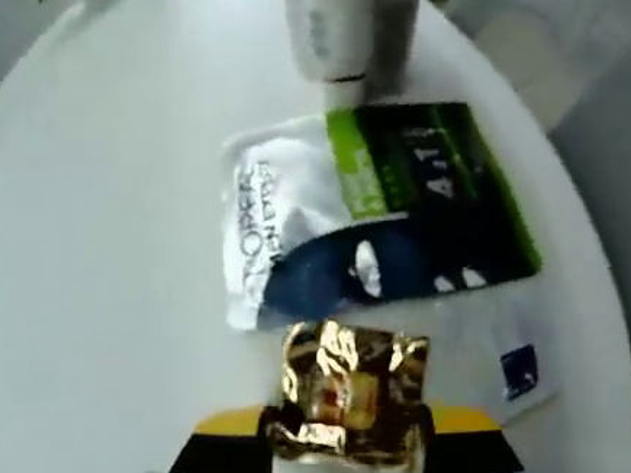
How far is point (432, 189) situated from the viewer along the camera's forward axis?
0.149 metres

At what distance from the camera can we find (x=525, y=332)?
11.9 cm

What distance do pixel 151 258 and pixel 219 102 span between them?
0.117m

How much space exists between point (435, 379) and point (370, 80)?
0.161m

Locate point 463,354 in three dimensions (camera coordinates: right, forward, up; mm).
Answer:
(66, 118, -51)

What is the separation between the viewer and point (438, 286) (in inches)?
5.12

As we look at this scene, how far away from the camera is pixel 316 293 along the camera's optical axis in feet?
0.439

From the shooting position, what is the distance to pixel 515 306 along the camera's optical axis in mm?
124

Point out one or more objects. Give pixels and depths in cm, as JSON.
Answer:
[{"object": "green-and-white sachet", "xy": [377, 209], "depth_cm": 14.6}, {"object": "crinkly gold packet", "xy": [353, 393], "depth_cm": 11.7}, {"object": "white table", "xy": [86, 312], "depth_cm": 14.3}]

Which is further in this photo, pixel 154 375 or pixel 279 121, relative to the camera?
pixel 279 121

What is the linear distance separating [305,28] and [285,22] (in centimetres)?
14.9

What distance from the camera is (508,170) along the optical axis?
0.156m

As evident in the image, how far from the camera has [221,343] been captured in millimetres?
131

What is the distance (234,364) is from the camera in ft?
0.414

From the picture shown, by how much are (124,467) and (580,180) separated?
0.344 m

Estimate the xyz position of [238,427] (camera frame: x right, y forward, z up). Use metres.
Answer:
(-0.025, 0.080, -0.058)

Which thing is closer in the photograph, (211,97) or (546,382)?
(546,382)
